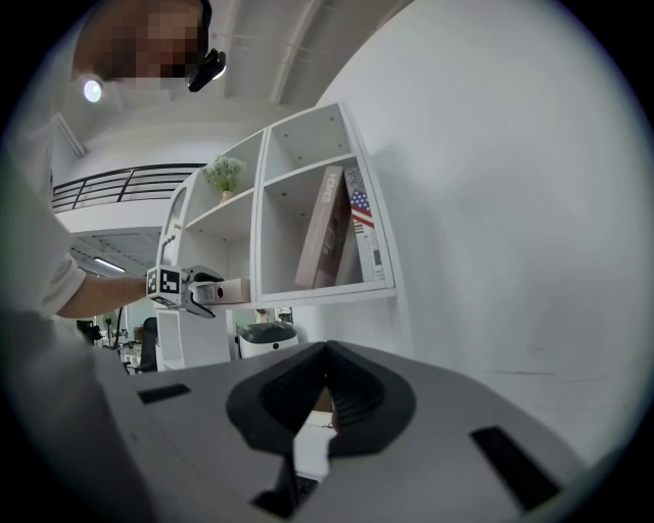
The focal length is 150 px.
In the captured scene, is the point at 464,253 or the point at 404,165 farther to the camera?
the point at 404,165

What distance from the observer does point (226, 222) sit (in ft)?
1.68

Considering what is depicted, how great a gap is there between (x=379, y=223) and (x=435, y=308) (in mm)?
300

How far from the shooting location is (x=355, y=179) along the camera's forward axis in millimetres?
303

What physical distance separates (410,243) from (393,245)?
22.8 centimetres

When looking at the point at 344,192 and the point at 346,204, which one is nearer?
the point at 344,192

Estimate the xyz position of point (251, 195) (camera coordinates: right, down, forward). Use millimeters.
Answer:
(-222, -196, 406)

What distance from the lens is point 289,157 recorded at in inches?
22.35

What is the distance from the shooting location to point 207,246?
0.58 meters

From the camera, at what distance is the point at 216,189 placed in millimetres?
642

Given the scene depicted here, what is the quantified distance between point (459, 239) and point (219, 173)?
0.87 meters

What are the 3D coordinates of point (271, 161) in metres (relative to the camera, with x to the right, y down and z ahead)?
(-0.181, -0.324, 0.428)

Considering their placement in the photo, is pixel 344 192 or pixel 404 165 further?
pixel 404 165

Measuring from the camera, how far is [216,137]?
7.381 ft

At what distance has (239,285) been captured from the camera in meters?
0.33

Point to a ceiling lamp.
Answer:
[93, 91]

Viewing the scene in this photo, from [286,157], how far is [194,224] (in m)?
0.45

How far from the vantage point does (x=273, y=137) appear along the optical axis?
455mm
